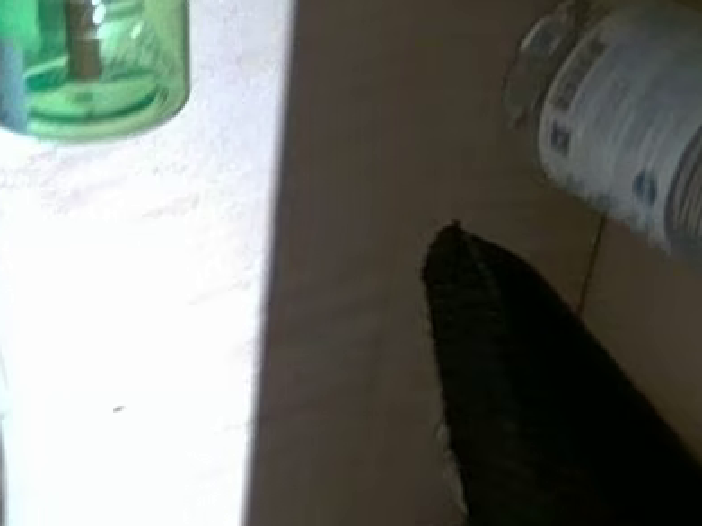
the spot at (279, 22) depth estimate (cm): 37.6
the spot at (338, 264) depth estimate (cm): 44.0
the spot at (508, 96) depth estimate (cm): 44.0
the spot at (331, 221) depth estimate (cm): 42.8
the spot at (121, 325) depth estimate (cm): 39.5
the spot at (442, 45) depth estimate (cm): 41.7
